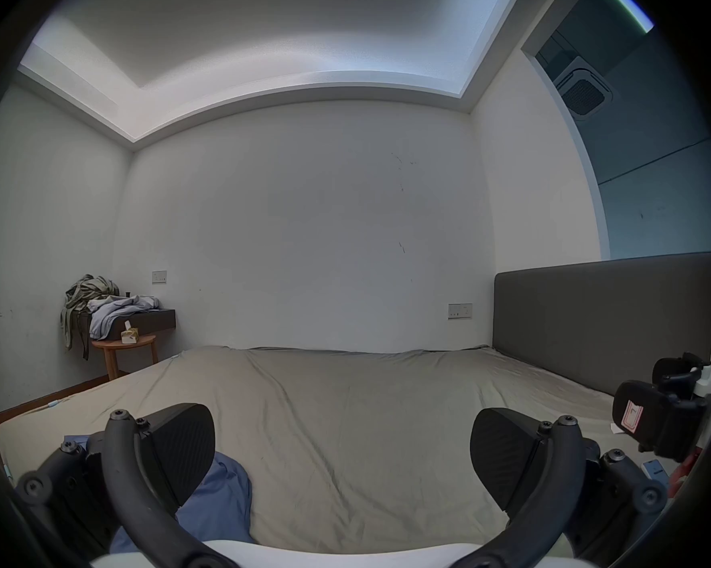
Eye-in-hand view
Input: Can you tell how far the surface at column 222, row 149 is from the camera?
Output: Around 1.39 m.
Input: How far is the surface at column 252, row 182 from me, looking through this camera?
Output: Around 1.39 m.
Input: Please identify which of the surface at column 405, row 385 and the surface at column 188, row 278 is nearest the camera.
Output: The surface at column 405, row 385.
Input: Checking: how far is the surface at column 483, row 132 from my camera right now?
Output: Around 1.33 m.
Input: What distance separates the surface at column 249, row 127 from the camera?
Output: Around 1.40 m.
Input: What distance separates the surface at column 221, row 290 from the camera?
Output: Around 1.37 m.
